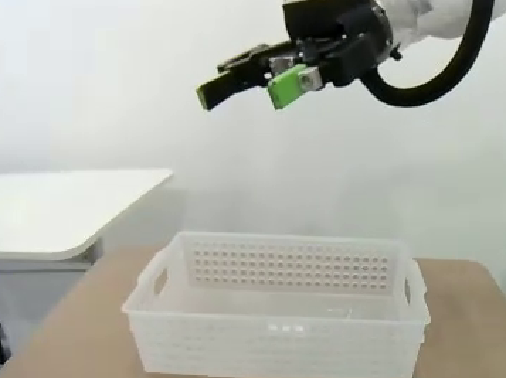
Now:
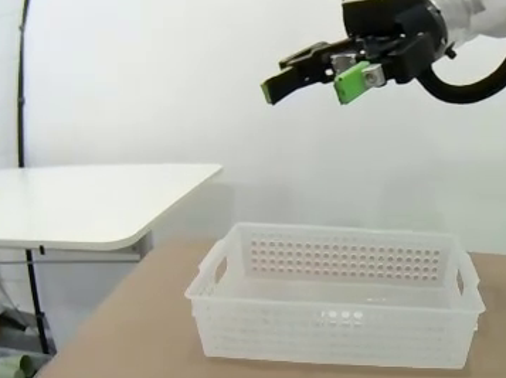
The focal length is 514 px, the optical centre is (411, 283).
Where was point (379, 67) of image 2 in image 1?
[315, 70]
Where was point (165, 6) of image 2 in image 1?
[119, 8]
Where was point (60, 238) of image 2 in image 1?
[7, 248]
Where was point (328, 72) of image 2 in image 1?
[266, 76]
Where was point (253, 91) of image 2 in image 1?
hidden
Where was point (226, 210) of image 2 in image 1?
[179, 216]
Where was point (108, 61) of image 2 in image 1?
[62, 65]
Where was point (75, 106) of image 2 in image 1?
[29, 112]
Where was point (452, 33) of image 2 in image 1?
[398, 34]
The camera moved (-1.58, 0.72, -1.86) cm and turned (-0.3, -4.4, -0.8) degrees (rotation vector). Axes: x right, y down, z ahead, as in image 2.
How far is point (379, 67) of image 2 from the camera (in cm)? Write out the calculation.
Same point in image 1: (315, 70)
Lens distortion: too large to triangulate
Depth by eye ≈ 38.5 cm
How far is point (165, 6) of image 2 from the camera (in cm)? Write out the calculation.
Same point in image 1: (119, 8)
Lens distortion: too large to triangulate
Depth by eye ≈ 118.5 cm
